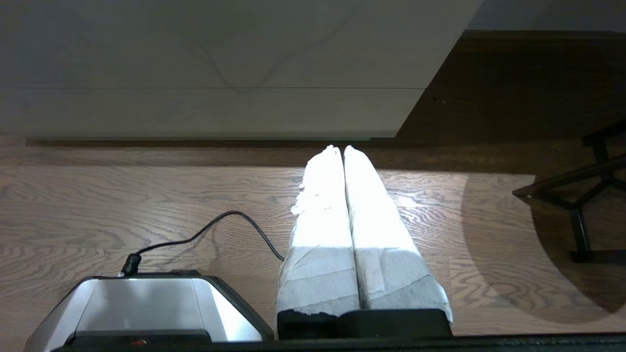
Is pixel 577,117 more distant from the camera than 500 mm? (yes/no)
Yes
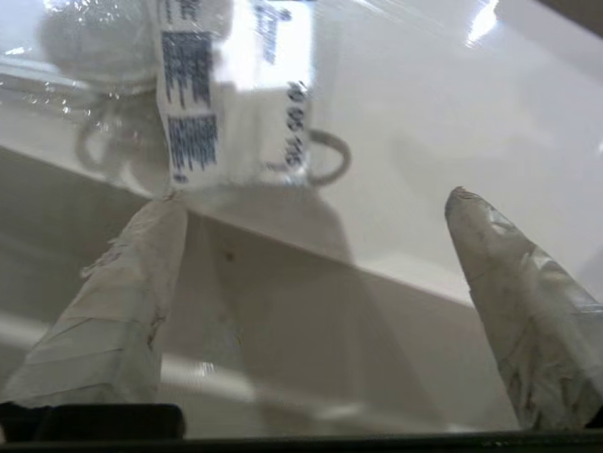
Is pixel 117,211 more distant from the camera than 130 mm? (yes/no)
Yes
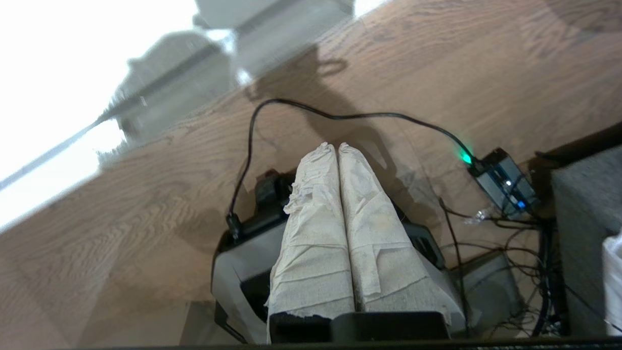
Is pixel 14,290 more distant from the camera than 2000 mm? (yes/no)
No
